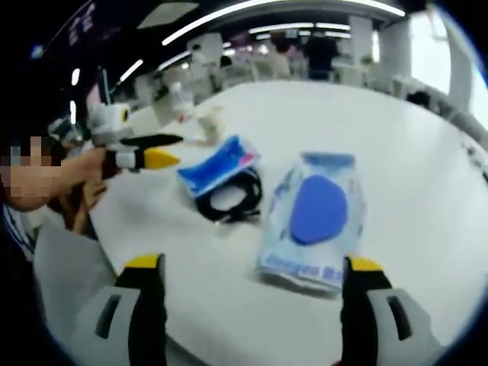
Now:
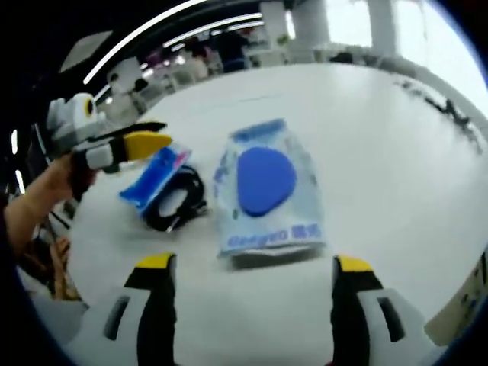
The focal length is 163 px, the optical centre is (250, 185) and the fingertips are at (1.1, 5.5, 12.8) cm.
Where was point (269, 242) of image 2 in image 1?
[301, 273]
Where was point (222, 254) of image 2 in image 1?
[258, 267]
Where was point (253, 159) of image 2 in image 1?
[315, 188]
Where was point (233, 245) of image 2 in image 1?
[270, 263]
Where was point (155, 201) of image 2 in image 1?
[210, 192]
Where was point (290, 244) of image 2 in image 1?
[318, 281]
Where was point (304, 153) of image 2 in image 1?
[362, 201]
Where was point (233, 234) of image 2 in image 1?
[274, 253]
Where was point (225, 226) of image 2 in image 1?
[269, 242]
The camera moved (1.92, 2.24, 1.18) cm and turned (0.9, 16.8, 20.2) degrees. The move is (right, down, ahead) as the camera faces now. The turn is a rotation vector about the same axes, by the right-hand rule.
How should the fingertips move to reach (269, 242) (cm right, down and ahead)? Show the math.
Same point in image 1: (301, 273)
Lens distortion: too large to triangulate
Depth by eye ≈ 13.9 cm
Right of the camera ≈ 1.7 cm
Down from the camera ≈ 5.1 cm
From the fingertips = (right, down, depth) - fingertips = (1.7, 5.1, 13.9) - (1.1, 5.5, 12.8) = (0.6, -0.4, 1.1) cm
If I closed now, would that point be between the fingertips? maybe
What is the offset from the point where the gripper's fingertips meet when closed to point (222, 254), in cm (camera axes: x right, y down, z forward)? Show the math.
Same point in image 1: (258, 267)
Lens distortion: too large to triangulate
Depth by eye ≈ 14.1 cm
Right of the camera ≈ -2.6 cm
Down from the camera ≈ 6.4 cm
From the fingertips = (right, down, depth) - fingertips = (-2.6, 6.4, 14.1) - (1.1, 5.5, 12.8) = (-3.7, 0.9, 1.3) cm
If I closed now, would that point be between the fingertips? maybe
